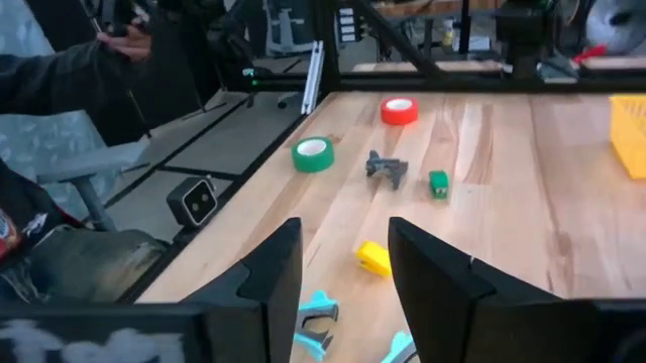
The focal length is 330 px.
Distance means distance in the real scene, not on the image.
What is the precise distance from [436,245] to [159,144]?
9.663 feet

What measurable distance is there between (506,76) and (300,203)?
0.45 m

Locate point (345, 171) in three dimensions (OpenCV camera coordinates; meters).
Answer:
(0.035, -0.011, 0.456)

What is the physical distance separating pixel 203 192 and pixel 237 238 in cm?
7.2

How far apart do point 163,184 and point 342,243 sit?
2107mm

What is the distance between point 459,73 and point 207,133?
239.1cm

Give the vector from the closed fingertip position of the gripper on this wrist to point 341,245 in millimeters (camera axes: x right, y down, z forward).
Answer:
(12, 50, 236)

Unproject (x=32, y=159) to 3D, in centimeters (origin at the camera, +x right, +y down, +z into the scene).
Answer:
(-150.6, -10.4, 170.5)

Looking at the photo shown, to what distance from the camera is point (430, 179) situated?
1.313 feet

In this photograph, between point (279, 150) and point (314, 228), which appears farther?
point (279, 150)

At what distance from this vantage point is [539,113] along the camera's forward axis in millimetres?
510

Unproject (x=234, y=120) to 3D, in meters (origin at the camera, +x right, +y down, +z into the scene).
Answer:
(-0.736, -0.508, 2.823)

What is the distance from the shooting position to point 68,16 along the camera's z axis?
7.079 feet

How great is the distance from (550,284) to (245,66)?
724 millimetres

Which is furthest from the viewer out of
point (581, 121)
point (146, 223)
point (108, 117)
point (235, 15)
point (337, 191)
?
point (108, 117)

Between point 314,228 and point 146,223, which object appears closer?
point 314,228

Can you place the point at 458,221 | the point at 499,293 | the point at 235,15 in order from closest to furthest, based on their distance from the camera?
the point at 499,293
the point at 458,221
the point at 235,15

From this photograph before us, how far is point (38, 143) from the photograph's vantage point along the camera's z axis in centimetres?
174.5

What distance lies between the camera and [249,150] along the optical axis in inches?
92.43

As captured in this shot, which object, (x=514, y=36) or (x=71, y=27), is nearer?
(x=514, y=36)

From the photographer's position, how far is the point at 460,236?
0.33 m

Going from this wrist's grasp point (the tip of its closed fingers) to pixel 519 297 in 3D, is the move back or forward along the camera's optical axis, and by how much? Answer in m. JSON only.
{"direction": "back", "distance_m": 0.049}

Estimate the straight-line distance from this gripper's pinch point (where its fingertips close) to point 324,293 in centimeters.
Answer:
18.7

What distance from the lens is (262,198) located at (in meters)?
0.43

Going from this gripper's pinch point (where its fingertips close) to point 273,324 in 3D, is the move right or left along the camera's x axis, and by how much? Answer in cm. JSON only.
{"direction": "left", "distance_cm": 2.0}

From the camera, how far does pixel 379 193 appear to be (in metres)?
0.41

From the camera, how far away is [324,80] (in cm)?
69.3
